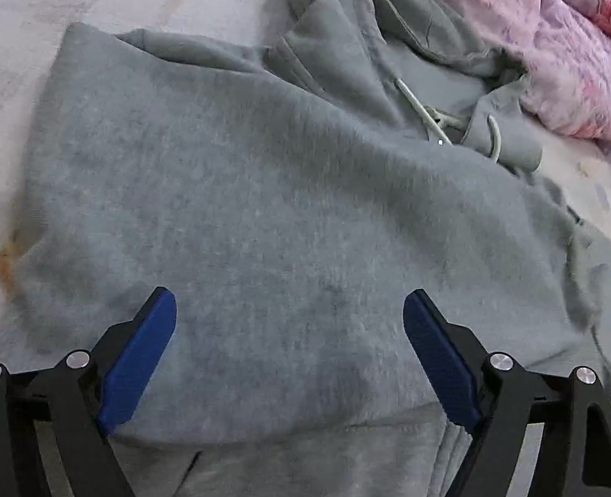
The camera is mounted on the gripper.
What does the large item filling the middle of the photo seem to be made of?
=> Soft fabric
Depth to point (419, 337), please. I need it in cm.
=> 10.6cm
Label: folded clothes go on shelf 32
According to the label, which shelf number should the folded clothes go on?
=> Shelf 32
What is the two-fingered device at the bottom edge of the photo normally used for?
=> Gripping and picking things up
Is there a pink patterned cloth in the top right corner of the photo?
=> Yes, a pink patterned cloth is in the top right corner.
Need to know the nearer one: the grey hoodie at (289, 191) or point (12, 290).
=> point (12, 290)
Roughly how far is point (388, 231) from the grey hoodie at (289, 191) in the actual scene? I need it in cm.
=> 5.2cm
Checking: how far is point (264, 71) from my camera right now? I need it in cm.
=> 16.5cm
